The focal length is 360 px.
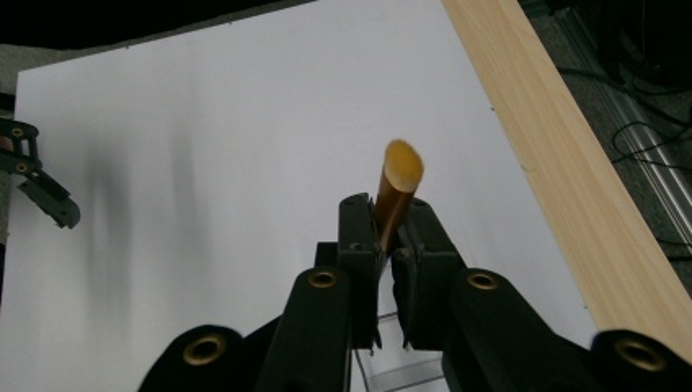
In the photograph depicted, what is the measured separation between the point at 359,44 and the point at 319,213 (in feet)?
0.67

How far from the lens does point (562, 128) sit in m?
0.38

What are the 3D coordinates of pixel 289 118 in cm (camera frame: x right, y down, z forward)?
(-6.0, -8.3, 37.7)

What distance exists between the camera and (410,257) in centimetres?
8.2

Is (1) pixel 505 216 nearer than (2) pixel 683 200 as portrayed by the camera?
Yes

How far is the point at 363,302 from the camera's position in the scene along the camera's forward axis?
79 mm

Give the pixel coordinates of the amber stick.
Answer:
(399, 190)

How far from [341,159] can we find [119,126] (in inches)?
9.75

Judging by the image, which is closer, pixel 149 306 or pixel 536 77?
pixel 149 306

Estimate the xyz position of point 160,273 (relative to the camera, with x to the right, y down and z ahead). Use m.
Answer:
(-0.172, 0.072, 0.328)

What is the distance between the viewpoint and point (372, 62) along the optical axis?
1.295 ft

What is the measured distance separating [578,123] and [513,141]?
0.08 m

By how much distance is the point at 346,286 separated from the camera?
0.231 ft

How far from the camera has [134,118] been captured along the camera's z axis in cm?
38.8

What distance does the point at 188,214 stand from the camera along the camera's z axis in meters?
0.35

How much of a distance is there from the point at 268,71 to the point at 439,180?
225 millimetres

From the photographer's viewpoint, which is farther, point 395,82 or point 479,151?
point 395,82

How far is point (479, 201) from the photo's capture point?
333 millimetres
